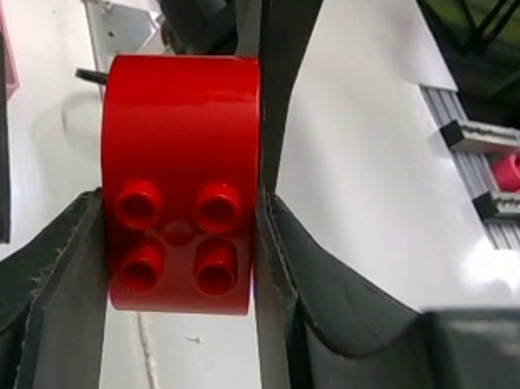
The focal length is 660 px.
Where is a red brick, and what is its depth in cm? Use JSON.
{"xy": [180, 185], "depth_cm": 13.5}
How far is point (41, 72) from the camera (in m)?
0.55
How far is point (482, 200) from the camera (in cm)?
82.2
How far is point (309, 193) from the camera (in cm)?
65.5
